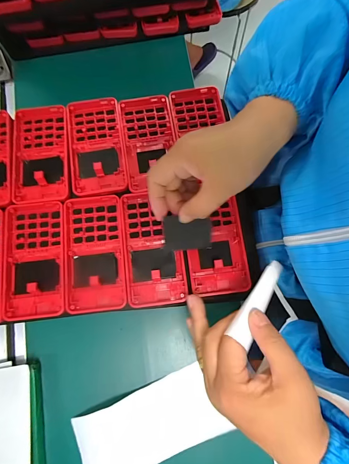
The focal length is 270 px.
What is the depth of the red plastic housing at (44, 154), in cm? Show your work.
Edge pixels: (41, 107), (40, 202)
Actual size ≈ 11.2 cm
Size in the image = √((41 - 40)² + (202 - 107)²) = 95 px
Distance from the camera = focal length · actual size / size in the image = 270 · 11.2 / 95 = 31.8 cm
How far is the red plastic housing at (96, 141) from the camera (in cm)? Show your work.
Edge pixels: (91, 99), (101, 195)
Actual size ≈ 11.4 cm
Size in the image = √((101 - 91)² + (195 - 99)²) = 97 px
Distance from the camera = focal length · actual size / size in the image = 270 · 11.4 / 97 = 31.7 cm
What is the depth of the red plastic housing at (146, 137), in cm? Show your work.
Edge pixels: (131, 99), (146, 191)
Actual size ≈ 11.1 cm
Size in the image = √((146 - 131)² + (191 - 99)²) = 93 px
Distance from the camera = focal length · actual size / size in the image = 270 · 11.1 / 93 = 32.2 cm
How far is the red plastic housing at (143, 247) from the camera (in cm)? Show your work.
Edge pixels: (146, 194), (155, 307)
Actual size ≈ 12.3 cm
Size in the image = √((155 - 146)² + (307 - 194)²) = 113 px
Distance from the camera = focal length · actual size / size in the image = 270 · 12.3 / 113 = 29.4 cm
